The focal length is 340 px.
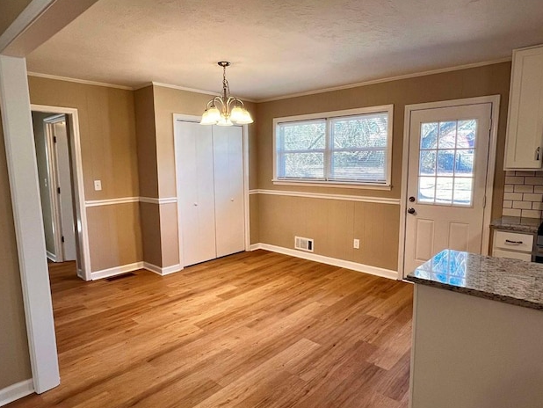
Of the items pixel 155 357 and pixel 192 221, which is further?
pixel 192 221

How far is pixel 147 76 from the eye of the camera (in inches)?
143

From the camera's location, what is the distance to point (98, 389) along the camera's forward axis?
2131 mm

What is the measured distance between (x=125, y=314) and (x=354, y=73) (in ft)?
11.0

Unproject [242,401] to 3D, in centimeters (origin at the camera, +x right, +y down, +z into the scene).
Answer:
(-18, 118, 202)

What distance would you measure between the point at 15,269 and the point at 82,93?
2555mm

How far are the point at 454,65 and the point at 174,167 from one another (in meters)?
3.30

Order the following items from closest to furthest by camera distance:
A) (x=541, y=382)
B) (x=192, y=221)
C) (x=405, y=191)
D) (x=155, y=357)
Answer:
(x=541, y=382)
(x=155, y=357)
(x=405, y=191)
(x=192, y=221)

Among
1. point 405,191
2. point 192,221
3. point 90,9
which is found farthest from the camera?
point 192,221

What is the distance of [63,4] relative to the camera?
1.37 m

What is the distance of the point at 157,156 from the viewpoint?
4048 mm

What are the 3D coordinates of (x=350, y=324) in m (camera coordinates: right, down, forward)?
(0.69, 1.05, 2.94)

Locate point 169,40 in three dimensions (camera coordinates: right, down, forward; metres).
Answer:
(-0.78, -1.24, 2.55)

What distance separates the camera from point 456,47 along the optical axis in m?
2.77

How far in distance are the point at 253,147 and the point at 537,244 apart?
373 centimetres

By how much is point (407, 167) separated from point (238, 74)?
6.97 ft

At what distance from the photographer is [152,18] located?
2144 mm

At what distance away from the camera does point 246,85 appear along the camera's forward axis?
164 inches

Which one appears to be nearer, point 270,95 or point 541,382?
point 541,382

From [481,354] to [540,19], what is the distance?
2.25m

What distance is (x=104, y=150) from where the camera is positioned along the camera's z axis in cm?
408

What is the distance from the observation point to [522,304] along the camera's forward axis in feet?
3.77

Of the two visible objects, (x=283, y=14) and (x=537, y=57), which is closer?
(x=283, y=14)
